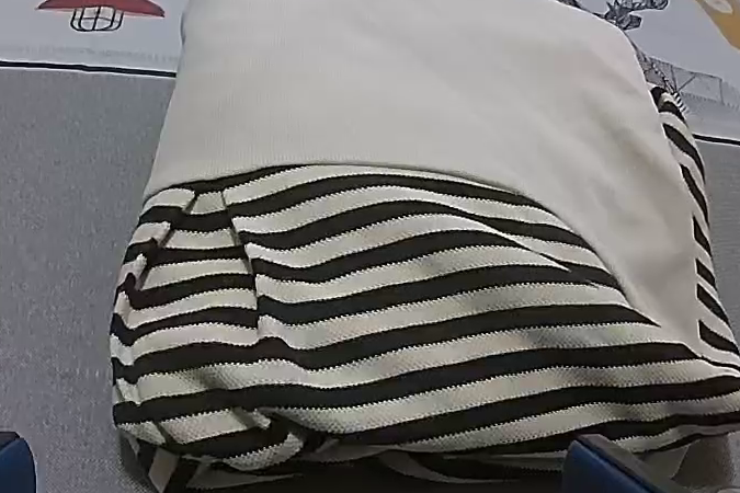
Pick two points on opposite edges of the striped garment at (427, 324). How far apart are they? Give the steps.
Real size: about 12.0 cm
Opposite edges: (396, 169), (459, 479)
Size in pixels = sqrt((459 - 396)^2 + (479 - 169)^2) = 316 px
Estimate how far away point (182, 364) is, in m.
0.26
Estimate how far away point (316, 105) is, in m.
0.32
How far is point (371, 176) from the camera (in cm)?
30.1
